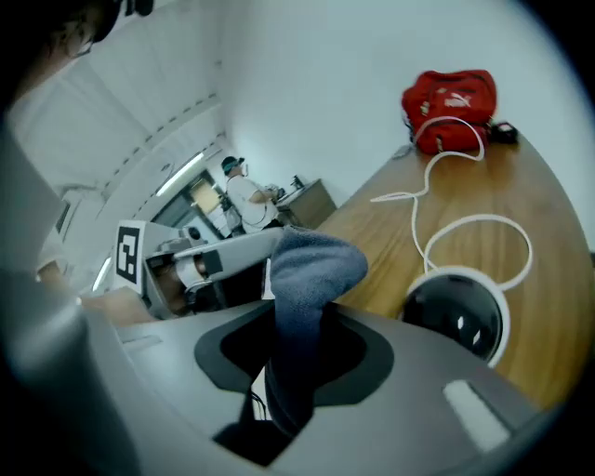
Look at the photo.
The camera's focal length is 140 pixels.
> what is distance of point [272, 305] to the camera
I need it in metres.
0.087m
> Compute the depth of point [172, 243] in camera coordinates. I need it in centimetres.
11.4cm
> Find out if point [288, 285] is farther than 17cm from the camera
no
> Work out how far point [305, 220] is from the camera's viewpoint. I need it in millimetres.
1501mm
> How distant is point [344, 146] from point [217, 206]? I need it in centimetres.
388.0cm
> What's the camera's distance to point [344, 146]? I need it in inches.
37.2in
